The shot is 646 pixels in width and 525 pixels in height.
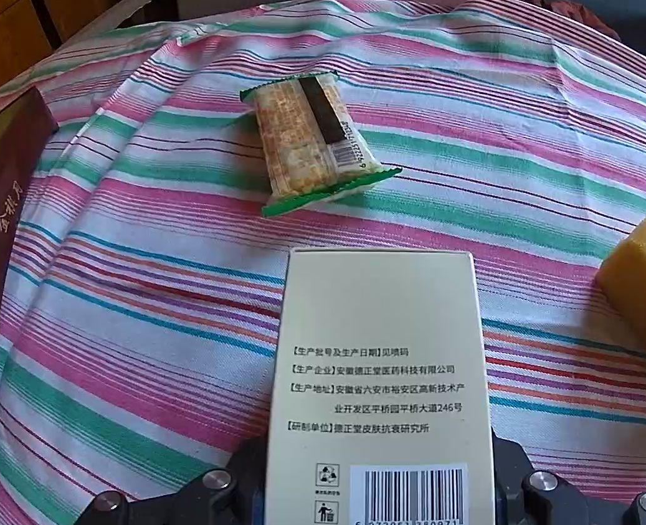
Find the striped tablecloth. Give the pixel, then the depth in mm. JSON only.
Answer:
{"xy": [131, 306], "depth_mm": 158}

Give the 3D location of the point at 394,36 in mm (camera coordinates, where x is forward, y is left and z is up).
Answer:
(257, -48, 178)

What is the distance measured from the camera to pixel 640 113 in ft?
0.67

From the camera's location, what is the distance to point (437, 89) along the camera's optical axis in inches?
8.74

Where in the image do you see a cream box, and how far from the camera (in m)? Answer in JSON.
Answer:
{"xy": [380, 368], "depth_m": 0.089}

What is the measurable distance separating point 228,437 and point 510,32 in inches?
13.13

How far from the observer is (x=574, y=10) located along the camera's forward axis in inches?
12.74

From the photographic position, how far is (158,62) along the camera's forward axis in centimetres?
28.9

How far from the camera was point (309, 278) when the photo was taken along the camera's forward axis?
0.11 meters

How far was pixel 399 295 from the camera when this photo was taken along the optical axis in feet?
0.33

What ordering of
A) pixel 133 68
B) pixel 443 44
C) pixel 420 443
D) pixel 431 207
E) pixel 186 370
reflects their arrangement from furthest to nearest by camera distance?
pixel 133 68 > pixel 443 44 > pixel 431 207 > pixel 186 370 > pixel 420 443

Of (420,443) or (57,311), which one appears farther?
(57,311)

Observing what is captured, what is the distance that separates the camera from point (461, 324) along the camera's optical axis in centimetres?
9.2

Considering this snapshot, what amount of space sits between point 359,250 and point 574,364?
98mm

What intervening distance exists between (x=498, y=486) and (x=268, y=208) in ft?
0.45

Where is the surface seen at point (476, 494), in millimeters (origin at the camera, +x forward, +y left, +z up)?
(66, -32, -49)

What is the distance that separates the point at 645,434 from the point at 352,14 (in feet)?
1.18

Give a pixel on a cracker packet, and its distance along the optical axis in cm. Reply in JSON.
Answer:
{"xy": [306, 138], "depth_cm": 17.0}

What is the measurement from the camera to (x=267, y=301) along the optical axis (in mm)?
152

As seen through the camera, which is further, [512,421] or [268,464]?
[512,421]
